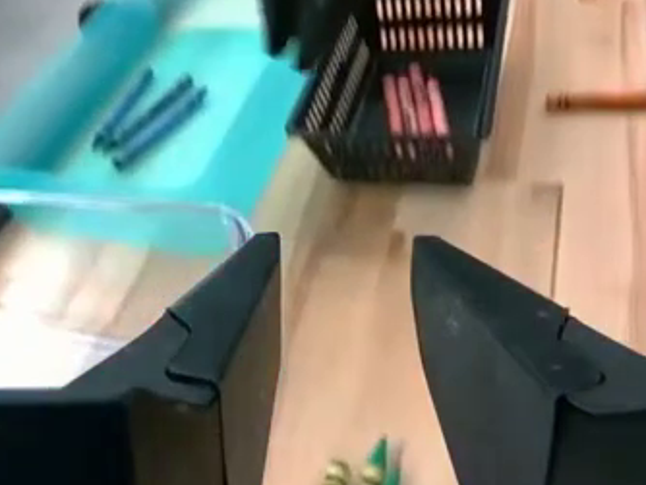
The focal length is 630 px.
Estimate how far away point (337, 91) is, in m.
0.409
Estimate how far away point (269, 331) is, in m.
0.082
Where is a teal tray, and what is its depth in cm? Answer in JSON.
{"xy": [176, 24], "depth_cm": 57.5}
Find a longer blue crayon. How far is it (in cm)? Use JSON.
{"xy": [176, 116], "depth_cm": 47.5}
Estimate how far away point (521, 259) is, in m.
0.319
